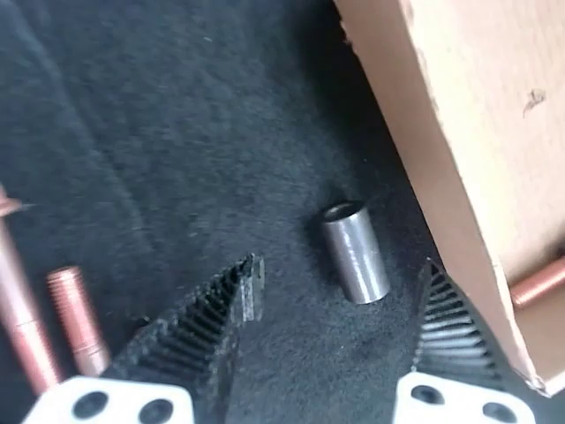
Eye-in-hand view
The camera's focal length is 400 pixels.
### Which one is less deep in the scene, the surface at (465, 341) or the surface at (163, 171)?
The surface at (465, 341).

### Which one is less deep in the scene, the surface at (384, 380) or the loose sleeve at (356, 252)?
The loose sleeve at (356, 252).

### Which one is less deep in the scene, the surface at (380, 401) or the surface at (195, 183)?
The surface at (195, 183).

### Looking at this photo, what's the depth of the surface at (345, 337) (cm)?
Approx. 18.4 cm.

